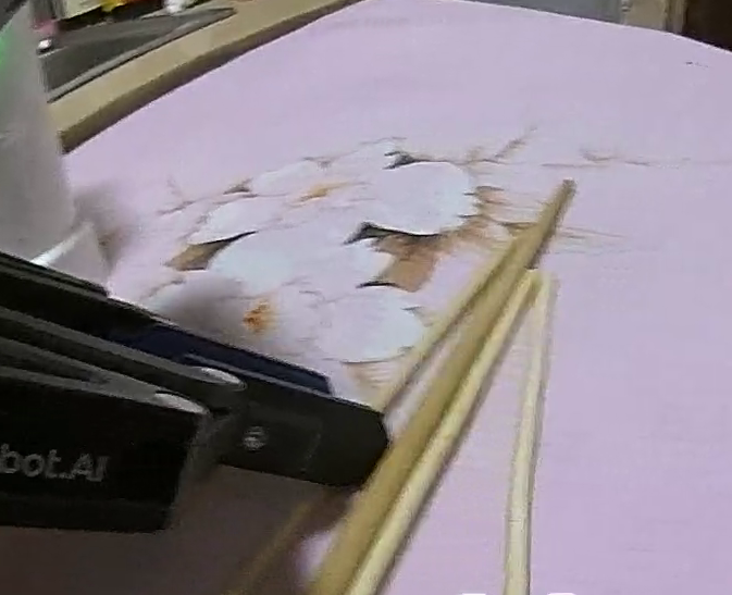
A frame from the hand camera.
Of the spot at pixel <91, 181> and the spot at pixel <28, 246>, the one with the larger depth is the spot at pixel <91, 181>.
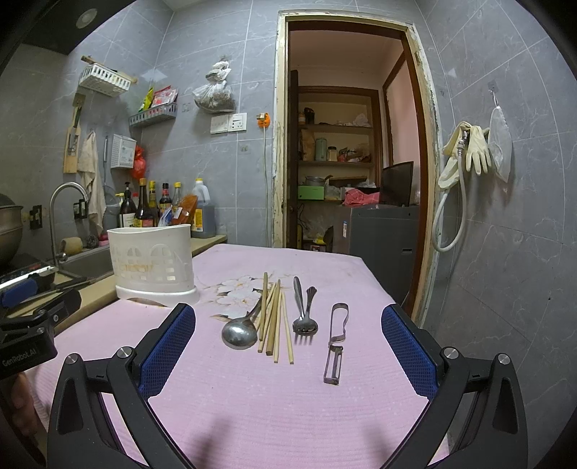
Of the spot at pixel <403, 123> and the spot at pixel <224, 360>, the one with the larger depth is the spot at pixel <403, 123>.
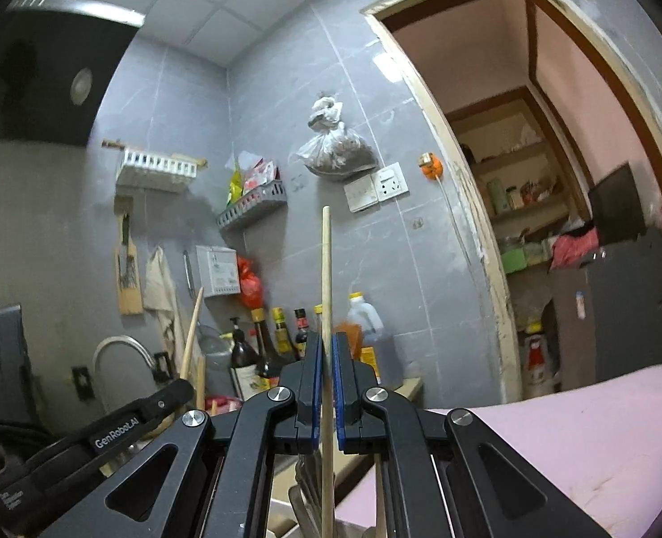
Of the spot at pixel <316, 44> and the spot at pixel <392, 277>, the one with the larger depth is the spot at pixel <316, 44>.
